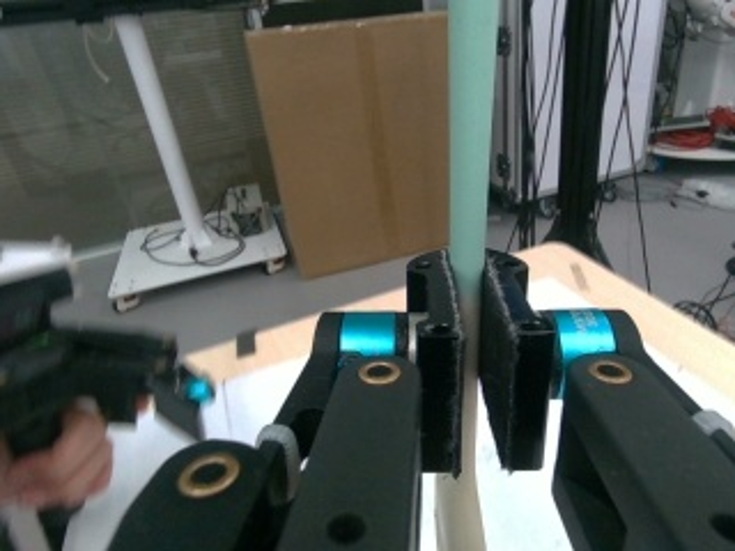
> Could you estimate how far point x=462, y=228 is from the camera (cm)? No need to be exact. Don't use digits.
ten centimetres
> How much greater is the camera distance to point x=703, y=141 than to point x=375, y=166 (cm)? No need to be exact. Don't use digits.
forty-nine centimetres
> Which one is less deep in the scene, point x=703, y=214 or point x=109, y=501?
point x=109, y=501
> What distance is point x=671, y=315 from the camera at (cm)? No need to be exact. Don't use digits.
fifty-one centimetres
